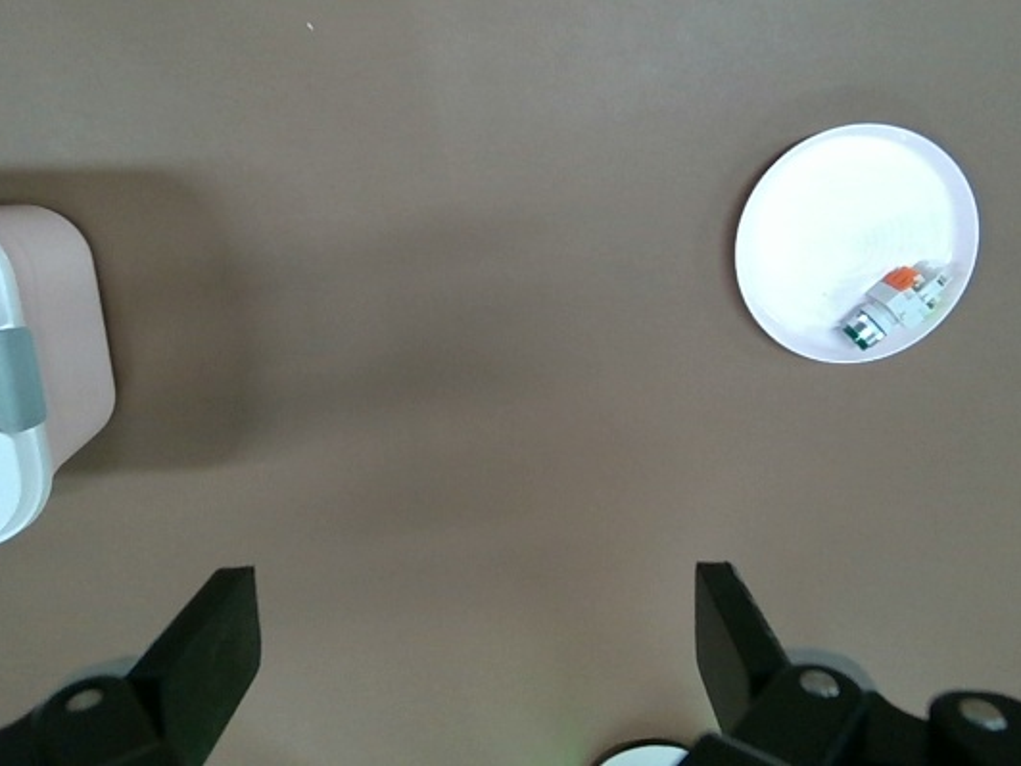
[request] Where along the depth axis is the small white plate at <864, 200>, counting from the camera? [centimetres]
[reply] It's 56.8 cm away.
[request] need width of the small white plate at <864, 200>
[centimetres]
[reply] Something like 18.5 cm.
